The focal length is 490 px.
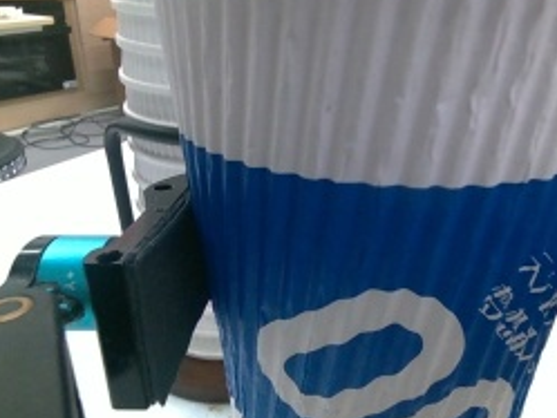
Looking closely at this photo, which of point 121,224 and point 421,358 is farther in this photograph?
point 121,224

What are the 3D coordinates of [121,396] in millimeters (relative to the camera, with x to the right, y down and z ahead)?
(-24, 29, 78)

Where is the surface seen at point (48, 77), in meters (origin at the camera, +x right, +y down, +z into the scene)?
(-1.182, -0.686, 2.638)

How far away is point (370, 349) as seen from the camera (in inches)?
2.65

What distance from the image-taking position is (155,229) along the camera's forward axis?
0.260ft

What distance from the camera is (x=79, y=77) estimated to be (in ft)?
9.051

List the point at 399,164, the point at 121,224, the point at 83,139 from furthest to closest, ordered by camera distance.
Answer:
the point at 83,139, the point at 121,224, the point at 399,164

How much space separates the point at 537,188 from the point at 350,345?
0.033m

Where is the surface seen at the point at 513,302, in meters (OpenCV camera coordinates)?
(0.033, 0.013, 0.065)

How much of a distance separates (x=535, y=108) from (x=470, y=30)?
13 mm

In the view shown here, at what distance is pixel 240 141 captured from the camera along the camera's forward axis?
6.2 centimetres

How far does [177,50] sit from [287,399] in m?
0.054

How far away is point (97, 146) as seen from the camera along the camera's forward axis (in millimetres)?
2368

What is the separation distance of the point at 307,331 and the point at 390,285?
1.5 cm

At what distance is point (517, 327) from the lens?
68 mm

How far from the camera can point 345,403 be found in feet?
0.237

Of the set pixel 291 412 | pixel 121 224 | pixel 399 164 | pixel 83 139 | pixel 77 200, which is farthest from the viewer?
pixel 83 139

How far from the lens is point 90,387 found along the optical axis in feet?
0.802

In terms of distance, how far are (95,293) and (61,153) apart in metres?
2.420

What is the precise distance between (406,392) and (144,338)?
3.9 centimetres

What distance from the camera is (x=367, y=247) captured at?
0.061 m

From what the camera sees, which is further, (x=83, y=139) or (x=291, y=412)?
(x=83, y=139)
